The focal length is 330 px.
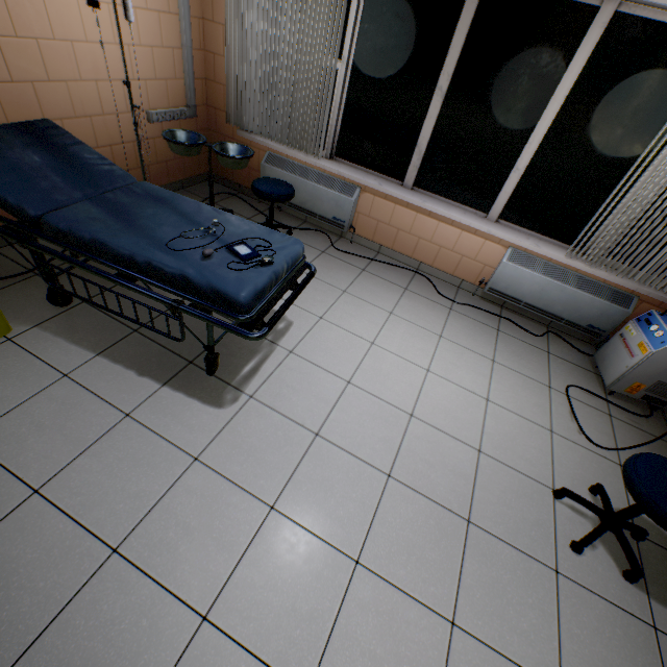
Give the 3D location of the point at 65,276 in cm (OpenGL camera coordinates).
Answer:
(-212, 45, -264)

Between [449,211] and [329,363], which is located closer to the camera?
[329,363]

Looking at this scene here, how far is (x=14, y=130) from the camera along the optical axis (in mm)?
2045

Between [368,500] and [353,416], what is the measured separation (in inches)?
21.3

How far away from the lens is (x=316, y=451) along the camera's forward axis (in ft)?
6.64

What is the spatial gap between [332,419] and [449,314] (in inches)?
71.4

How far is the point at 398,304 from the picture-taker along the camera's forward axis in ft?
10.8

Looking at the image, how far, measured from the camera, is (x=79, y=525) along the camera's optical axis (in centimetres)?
153

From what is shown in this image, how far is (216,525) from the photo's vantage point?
1642 mm

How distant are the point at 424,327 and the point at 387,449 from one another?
4.48 feet

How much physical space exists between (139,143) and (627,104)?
3892mm

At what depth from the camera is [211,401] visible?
2117mm

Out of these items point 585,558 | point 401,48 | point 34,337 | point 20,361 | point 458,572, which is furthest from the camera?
point 401,48

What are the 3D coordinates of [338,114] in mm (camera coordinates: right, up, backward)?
(48, 2268, -3447)

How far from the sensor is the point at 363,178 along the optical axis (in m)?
3.52

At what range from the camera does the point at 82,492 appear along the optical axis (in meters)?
1.63

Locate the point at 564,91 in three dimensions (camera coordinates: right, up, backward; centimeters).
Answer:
(183, 192, -264)

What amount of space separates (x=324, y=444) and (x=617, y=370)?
2.60 meters

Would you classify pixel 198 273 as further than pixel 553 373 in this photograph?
No

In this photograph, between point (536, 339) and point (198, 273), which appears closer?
point (198, 273)

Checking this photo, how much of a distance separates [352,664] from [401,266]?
3.35 metres

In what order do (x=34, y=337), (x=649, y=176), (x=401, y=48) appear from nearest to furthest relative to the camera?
1. (x=34, y=337)
2. (x=649, y=176)
3. (x=401, y=48)

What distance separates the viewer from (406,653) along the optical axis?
1.45 metres
